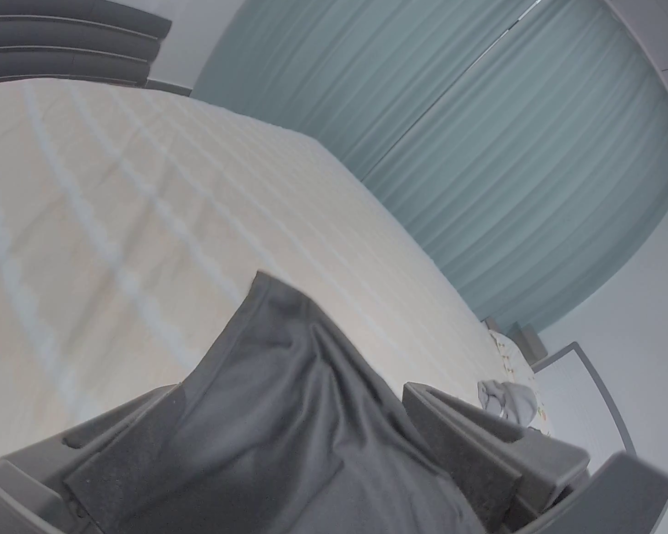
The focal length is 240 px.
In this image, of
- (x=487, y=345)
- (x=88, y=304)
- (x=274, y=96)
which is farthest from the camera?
(x=274, y=96)

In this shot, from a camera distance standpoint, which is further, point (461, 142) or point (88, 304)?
point (461, 142)

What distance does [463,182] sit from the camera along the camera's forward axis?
4.374 feet

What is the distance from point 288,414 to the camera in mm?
159

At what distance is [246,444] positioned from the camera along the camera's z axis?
124 millimetres

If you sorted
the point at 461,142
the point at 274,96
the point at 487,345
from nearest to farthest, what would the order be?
the point at 487,345
the point at 461,142
the point at 274,96

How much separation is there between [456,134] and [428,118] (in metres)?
0.189

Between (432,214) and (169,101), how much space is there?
1.452 meters

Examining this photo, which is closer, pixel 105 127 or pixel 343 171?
pixel 105 127

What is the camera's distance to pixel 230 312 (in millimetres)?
191

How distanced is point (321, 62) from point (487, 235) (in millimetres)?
1526

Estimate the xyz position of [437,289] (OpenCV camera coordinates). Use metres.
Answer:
(0.385, 0.081, 0.864)

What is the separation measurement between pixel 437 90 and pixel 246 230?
1526 millimetres

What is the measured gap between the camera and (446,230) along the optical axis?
146.3cm

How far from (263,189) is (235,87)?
175.8 centimetres

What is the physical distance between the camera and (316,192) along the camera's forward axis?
1.879ft

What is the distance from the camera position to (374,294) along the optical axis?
1.393 feet

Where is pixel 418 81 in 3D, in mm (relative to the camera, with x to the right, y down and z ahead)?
(540, -1089, 1186)

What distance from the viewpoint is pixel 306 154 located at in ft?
2.654

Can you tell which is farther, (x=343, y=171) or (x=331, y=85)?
(x=331, y=85)

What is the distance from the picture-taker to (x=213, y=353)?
0.153 metres

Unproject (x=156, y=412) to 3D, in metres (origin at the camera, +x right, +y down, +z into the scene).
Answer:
(-0.061, 0.052, 0.061)

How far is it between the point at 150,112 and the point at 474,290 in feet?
6.013
